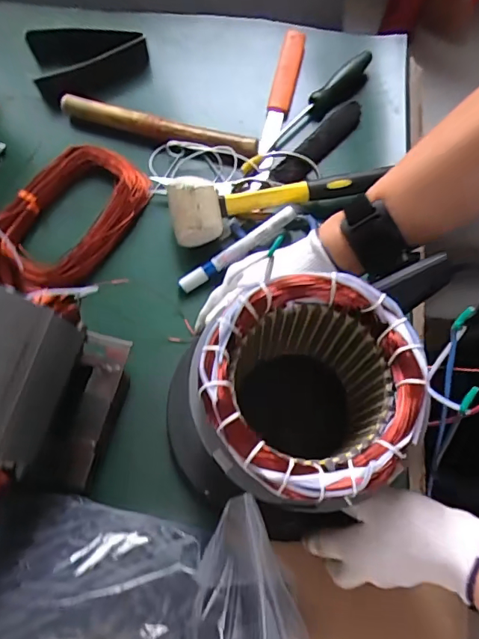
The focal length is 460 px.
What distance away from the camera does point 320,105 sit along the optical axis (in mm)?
557

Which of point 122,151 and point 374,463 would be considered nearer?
point 374,463

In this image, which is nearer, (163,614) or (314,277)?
(314,277)

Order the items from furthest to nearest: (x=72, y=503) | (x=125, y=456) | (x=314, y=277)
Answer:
(x=125, y=456) → (x=72, y=503) → (x=314, y=277)

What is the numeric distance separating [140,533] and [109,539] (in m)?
0.023

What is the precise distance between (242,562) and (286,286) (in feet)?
0.724

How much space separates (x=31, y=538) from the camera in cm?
34.8

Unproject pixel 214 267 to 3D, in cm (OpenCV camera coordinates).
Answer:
(-2.6, -5.4, 47.5)

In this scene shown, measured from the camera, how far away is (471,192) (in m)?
0.309

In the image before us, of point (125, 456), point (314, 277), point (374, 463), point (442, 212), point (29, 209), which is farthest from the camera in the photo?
point (29, 209)

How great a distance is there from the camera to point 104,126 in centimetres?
54.2

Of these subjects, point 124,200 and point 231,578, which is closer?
point 231,578

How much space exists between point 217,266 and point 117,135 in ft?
0.716

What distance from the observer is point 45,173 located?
52.6 cm

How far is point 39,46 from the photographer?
573 mm

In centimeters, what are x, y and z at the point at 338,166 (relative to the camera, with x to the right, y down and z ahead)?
(12.1, -18.7, 55.9)

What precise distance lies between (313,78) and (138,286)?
0.328m

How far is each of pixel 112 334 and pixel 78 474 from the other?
13.2 cm

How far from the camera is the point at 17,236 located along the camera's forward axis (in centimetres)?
49.3

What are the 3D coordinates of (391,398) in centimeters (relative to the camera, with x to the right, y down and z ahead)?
(9.9, 5.1, 29.8)

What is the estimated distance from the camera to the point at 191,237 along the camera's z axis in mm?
464

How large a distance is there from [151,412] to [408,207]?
30.1cm

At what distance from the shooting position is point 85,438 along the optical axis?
406 mm
